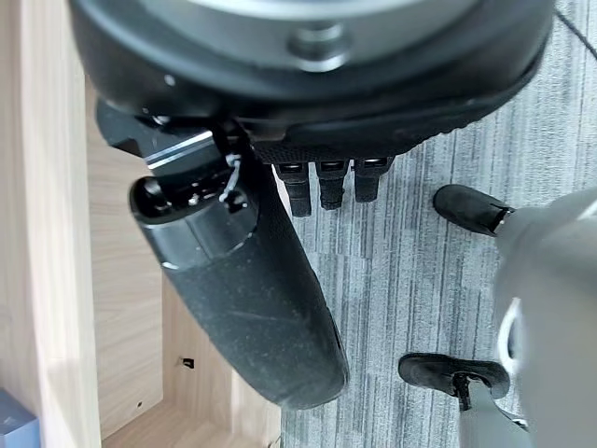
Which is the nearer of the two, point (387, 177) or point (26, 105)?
point (26, 105)

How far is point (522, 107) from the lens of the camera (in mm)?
491

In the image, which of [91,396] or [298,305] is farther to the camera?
[91,396]

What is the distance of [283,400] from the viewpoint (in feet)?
0.28

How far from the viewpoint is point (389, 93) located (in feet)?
0.16

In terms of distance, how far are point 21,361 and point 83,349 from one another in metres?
0.09

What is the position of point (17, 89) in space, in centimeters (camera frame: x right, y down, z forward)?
(-27.8, -14.2, 27.6)

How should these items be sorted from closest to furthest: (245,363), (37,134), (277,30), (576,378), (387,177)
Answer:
(277,30)
(245,363)
(576,378)
(37,134)
(387,177)

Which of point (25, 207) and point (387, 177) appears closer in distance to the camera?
point (25, 207)

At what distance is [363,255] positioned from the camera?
0.61m

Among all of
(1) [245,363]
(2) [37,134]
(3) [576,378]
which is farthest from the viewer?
(2) [37,134]

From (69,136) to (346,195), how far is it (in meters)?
0.48

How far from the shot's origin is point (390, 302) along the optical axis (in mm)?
597

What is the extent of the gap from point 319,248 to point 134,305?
0.43 meters

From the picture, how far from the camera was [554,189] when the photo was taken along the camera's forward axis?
0.48 m

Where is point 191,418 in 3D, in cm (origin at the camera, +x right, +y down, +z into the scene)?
(-26.0, 45.7, 69.5)

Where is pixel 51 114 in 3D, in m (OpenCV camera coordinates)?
(-0.222, -0.107, 0.254)

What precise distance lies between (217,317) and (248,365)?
18mm

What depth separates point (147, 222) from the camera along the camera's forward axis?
0.06m

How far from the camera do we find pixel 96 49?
0.04 m

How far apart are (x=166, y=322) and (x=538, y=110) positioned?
0.90m

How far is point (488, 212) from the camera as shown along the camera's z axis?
1.612ft

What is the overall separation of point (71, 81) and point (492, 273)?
0.65m
